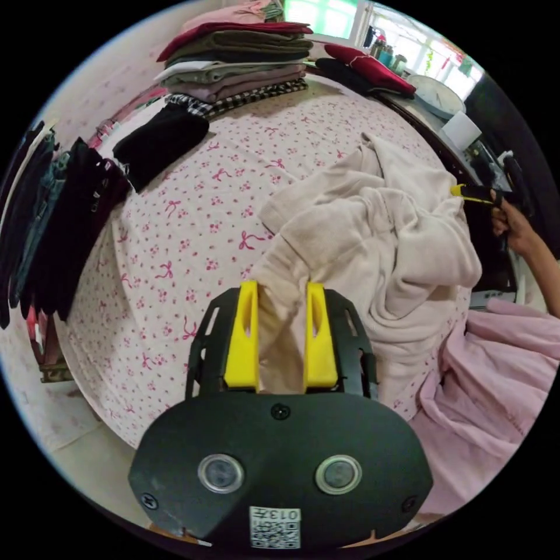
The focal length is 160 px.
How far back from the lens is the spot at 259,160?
0.240 metres.

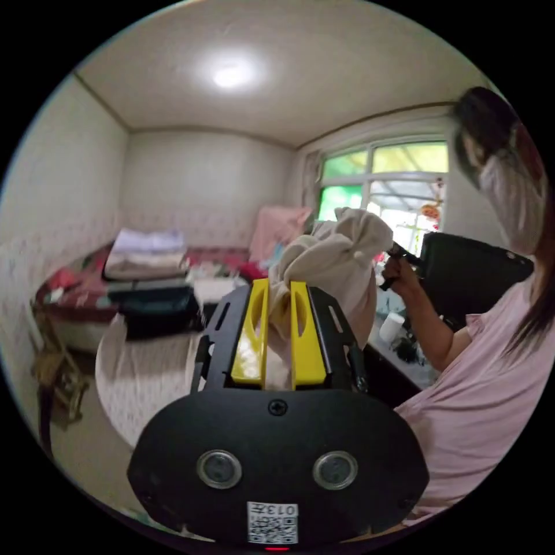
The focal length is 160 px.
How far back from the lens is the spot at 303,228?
2.431 metres.

